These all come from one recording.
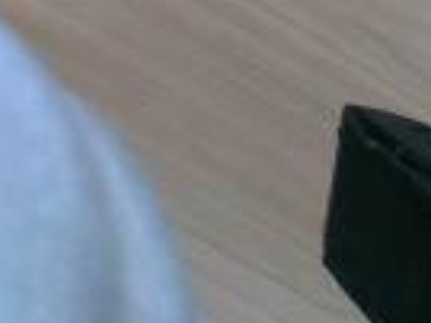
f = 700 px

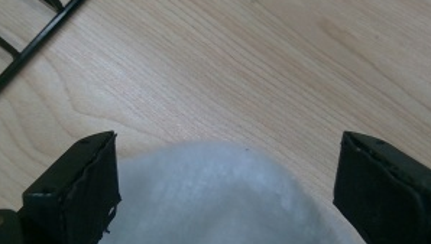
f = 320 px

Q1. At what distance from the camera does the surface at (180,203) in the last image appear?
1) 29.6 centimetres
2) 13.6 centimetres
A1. 2

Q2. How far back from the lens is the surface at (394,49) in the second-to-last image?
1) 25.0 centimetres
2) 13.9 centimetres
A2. 1

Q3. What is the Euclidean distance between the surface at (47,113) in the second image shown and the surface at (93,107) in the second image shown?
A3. 2.1 centimetres

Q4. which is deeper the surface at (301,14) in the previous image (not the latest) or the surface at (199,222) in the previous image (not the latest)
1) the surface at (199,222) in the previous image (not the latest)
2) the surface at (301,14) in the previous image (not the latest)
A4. 2

